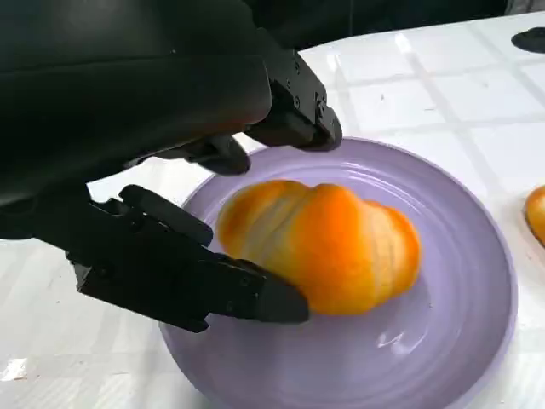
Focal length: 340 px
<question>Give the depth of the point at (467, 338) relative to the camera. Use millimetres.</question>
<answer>163 mm</answer>
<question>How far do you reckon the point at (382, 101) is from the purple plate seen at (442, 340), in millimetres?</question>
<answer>235 mm</answer>
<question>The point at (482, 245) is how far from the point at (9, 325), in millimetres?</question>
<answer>292 mm</answer>
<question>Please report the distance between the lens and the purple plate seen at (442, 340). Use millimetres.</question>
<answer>170 mm</answer>
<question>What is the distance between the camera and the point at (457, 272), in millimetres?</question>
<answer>190 mm</answer>
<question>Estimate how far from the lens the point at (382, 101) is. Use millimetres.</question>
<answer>329 mm</answer>
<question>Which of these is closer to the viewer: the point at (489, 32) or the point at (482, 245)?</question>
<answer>the point at (482, 245)</answer>
